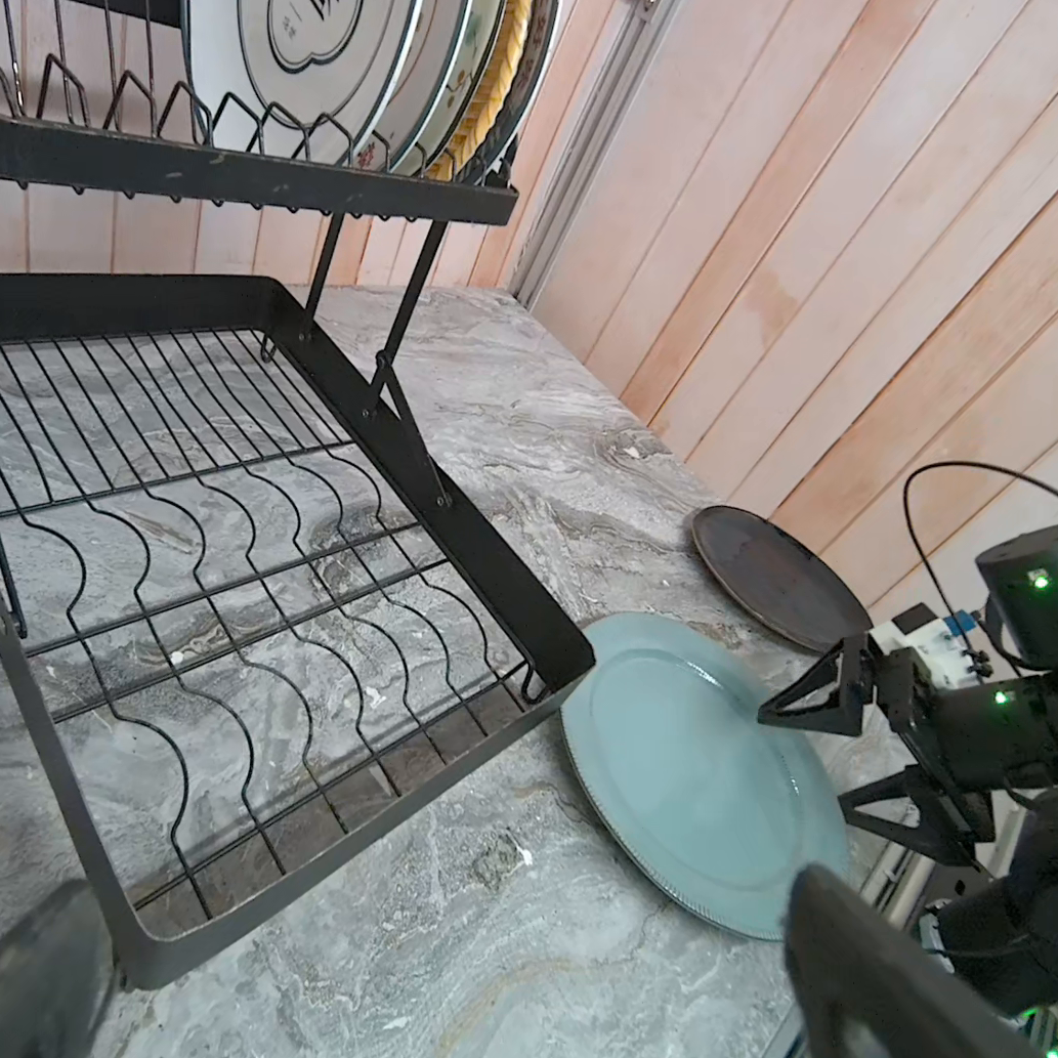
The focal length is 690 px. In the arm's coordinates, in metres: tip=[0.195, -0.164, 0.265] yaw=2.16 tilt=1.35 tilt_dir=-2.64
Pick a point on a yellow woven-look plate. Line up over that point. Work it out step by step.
Yellow woven-look plate: pixel (513, 26)
Where the gripper would land: below the picture
Gap right in the picture: about 0.018 m
Gap up in the picture: about 0.357 m
Picture right, in the arm's axes = (cos(yaw), sin(yaw)) = (cos(2.16), sin(2.16)) = (-0.556, 0.831)
Picture up, in the arm's axes = (-sin(yaw), cos(yaw)) = (-0.831, -0.556)
Move = gap right * picture right + gap up * picture up = 0.018 * (-0.556, 0.831) + 0.357 * (-0.831, -0.556) = (-0.307, -0.184) m
Target = tip + move = (0.195, -0.164) + (-0.307, -0.184) = (-0.112, -0.348) m
Length of the move = sqrt((-0.307)^2 + (-0.184)^2) = 0.358 m
Already lined up (within 0.02 m)? 0.358 >= 0.02, so no
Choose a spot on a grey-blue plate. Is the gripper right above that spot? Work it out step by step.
Grey-blue plate: pixel (712, 790)
Where the gripper would land: below the picture
Gap right in the picture: about 0.299 m
Gap up in the picture: about 0.210 m
Picture right, in the arm's axes = (cos(yaw), sin(yaw)) = (cos(2.16), sin(2.16)) = (-0.556, 0.831)
Picture up, in the arm's axes = (-sin(yaw), cos(yaw)) = (-0.831, -0.556)
Move = gap right * picture right + gap up * picture up = 0.299 * (-0.556, 0.831) + 0.210 * (-0.831, -0.556) = (-0.341, 0.132) m
Target = tip + move = (0.195, -0.164) + (-0.341, 0.132) = (-0.146, -0.032) m
Length of the move = sqrt((-0.341)^2 + 0.132^2) = 0.366 m
Lined up (within 0.02 m)? 0.366 >= 0.02, so no
